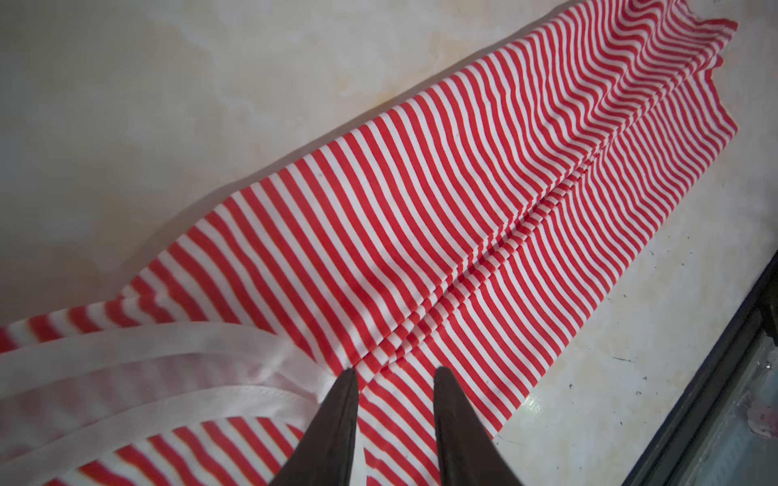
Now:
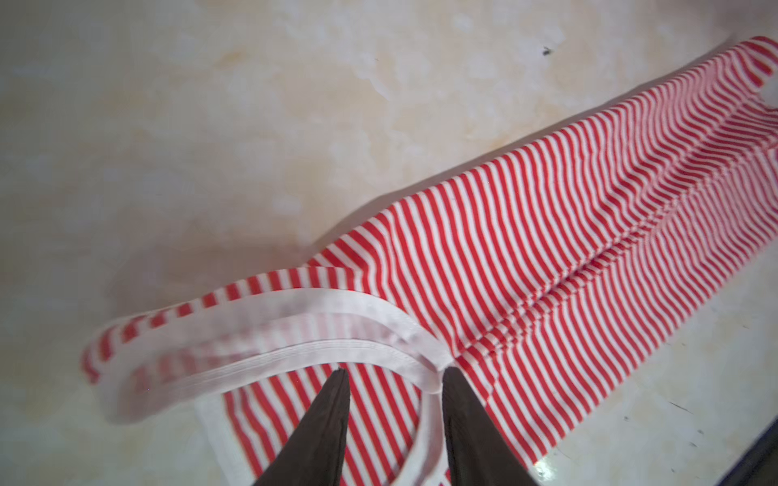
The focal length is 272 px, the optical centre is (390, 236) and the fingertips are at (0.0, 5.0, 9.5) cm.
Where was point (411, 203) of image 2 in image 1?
[259, 190]
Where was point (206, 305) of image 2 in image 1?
out of view
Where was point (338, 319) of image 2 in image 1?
[170, 366]
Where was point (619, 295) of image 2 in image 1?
[551, 258]
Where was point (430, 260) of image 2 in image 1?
[301, 259]
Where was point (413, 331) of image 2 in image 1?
[283, 357]
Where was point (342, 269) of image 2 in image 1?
[163, 295]
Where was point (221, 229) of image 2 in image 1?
out of view
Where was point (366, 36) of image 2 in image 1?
out of view
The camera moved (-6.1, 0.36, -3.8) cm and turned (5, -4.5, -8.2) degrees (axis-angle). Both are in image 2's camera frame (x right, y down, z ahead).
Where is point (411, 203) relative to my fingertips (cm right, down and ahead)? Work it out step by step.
In image 1: (259, 190)
Lens distortion: small
Without the rotation = (259, 190) rotated by (-5, 4.5, 8.2) degrees = (292, 199)
Disparity in x = 292 - 411 = -119 px
Pixels from centre = 292 - 390 = -98 px
Depth = (focal length * move right - pixels from centre * move ahead) / disparity = (272 * (-6.1) - (-98) * (-3.8)) / (-119) = (-1659.2 - 372.4) / (-119) = -2031.6 / (-119) = 17.1 cm
Right of the camera = (x - centre x) * depth / focal length = (411 - 390) * 17.1 / 272 = 1.3 cm
Down from the camera = (y - centre y) * depth / focal length = (203 - 236) * 17.1 / 272 = -2.1 cm
From the fingertips = (right, down, depth) - fingertips = (1.3, -2.1, 17.1) - (0.0, 5.0, 9.5) = (1.3, -7.1, 7.6) cm
Between the fingers? no
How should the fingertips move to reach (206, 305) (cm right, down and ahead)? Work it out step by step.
In image 1: out of view, so can't triangulate
Estimated depth ≈ 13.5 cm
Right of the camera ≈ -9.2 cm
Down from the camera ≈ 3.2 cm
From the fingertips = (right, down, depth) - fingertips = (-9.2, 3.2, 13.5) - (0.0, 5.0, 9.5) = (-9.2, -1.8, 4.0) cm
Between the fingers? no
